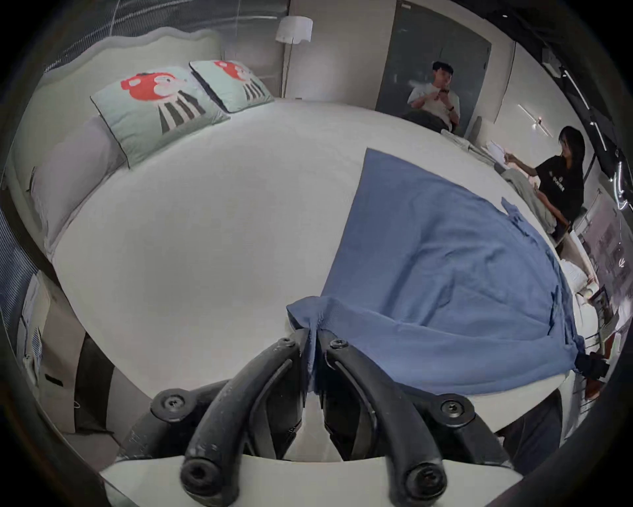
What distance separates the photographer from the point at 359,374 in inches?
2.54

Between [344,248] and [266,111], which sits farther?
[266,111]

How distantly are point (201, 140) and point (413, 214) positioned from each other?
0.533 m

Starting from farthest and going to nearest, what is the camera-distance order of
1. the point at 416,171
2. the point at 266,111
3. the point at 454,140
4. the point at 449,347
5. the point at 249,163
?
the point at 454,140 > the point at 266,111 > the point at 416,171 > the point at 249,163 > the point at 449,347

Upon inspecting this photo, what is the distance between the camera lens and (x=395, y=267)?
18.6 centimetres

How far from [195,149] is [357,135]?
17.21 inches

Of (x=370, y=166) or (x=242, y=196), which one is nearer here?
(x=242, y=196)

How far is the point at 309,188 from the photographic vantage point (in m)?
0.255

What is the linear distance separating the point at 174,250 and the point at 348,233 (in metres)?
0.200

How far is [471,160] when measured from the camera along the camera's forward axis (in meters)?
0.631

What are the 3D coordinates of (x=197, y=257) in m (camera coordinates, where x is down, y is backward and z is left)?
(0.005, -0.169, 0.123)

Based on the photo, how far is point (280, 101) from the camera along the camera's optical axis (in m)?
0.879

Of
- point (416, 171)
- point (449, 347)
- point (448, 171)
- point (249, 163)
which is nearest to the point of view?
point (449, 347)

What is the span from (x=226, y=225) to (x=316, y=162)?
0.202m

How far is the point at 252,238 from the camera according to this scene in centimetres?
19.0

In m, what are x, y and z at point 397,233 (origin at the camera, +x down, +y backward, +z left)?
(-0.024, -0.217, -0.099)

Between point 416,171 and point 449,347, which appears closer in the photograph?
point 449,347

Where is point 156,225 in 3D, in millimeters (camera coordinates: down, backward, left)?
(-37, -188, 214)

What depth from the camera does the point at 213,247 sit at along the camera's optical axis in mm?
178

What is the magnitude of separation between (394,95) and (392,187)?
2722 millimetres

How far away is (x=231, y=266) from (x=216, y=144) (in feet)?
1.209

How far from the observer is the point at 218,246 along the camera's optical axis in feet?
0.589

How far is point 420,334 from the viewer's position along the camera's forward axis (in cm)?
14.1
